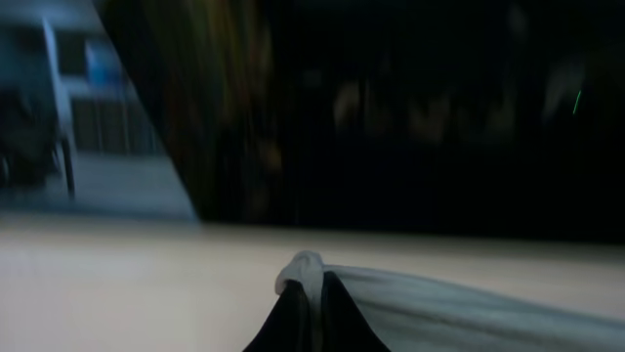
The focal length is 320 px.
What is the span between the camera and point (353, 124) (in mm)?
343

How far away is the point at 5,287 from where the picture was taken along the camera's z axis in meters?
0.30

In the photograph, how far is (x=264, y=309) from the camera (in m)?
0.29
